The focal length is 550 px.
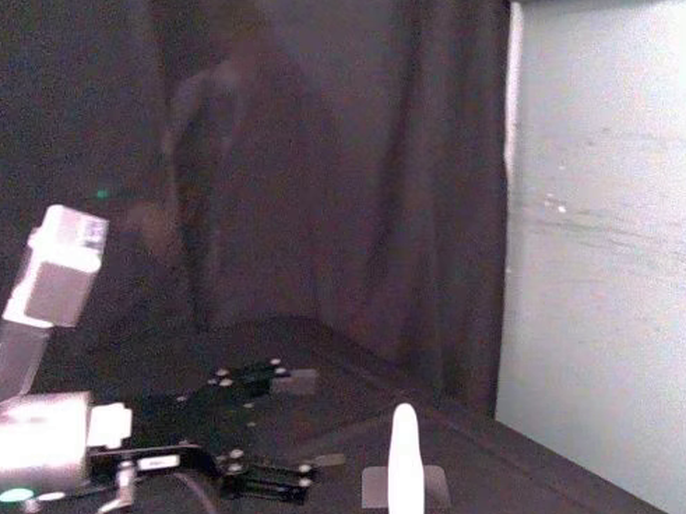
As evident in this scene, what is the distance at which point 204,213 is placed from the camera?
2.560ft

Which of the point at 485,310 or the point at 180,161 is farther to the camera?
the point at 485,310

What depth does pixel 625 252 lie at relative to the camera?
28.97 inches

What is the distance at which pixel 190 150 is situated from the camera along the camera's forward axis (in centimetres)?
74.6

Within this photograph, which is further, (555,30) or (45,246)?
(555,30)

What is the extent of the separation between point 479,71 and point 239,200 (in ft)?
1.32

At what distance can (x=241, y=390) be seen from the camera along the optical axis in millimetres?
384

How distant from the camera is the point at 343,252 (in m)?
0.87

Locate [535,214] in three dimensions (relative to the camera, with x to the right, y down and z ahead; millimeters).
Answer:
(301, -66, 849)

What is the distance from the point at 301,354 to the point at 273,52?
40.8 cm

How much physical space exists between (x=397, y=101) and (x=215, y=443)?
61.1 cm

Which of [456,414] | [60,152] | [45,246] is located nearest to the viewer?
[45,246]

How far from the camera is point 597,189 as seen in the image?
759 millimetres

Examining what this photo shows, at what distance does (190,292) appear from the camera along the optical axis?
2.644 ft

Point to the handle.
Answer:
(404, 478)

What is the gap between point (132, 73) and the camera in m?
0.69

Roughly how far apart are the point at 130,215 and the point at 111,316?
14.3 cm

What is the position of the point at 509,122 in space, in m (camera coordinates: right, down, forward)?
(0.258, -0.209, 0.849)
